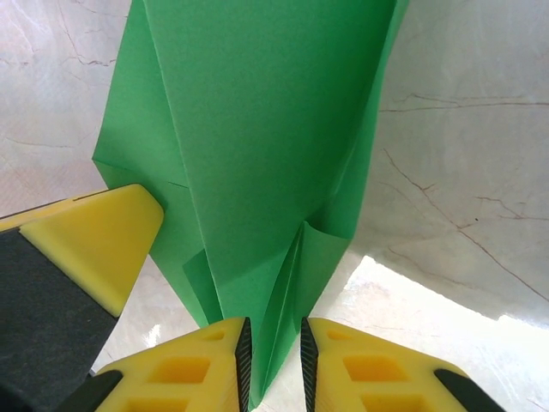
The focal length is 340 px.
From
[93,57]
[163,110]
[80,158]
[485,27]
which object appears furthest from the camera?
[80,158]

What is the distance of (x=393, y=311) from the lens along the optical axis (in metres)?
0.114

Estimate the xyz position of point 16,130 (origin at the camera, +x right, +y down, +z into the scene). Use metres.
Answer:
(-0.175, -0.053, 0.230)

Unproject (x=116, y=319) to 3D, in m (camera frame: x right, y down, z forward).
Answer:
(-0.045, 0.033, 0.097)

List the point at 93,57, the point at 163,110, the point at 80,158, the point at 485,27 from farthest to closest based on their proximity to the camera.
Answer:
the point at 80,158 > the point at 93,57 > the point at 163,110 > the point at 485,27

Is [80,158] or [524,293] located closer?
[524,293]

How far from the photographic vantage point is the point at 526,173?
8.5 cm

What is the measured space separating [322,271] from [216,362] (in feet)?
0.170

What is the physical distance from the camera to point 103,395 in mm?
57

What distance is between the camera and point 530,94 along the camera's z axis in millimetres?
80

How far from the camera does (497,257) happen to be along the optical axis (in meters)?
0.093

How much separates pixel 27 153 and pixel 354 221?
234 millimetres

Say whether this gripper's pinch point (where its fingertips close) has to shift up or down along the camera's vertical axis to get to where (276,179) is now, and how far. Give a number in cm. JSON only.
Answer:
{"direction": "up", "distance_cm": 4.3}

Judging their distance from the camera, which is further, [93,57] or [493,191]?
[93,57]

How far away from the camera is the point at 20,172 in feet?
0.801

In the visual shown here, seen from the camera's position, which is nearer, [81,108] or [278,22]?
[278,22]

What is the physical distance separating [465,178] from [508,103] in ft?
0.068

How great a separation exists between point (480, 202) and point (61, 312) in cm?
11.8

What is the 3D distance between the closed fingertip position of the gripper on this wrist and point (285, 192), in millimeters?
41

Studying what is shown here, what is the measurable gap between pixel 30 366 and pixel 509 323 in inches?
5.20

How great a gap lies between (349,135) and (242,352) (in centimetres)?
6.6

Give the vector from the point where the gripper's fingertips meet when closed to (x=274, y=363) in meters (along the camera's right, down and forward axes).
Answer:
(0.000, 0.028, 0.043)

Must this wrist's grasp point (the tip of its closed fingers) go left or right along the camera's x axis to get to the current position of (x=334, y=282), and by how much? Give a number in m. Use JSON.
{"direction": "right", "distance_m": 0.022}

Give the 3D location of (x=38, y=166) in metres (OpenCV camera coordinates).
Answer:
(-0.158, -0.027, 0.227)

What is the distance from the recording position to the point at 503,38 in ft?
0.263

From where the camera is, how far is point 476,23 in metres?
0.082

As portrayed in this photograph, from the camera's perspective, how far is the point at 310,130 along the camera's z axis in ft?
0.317
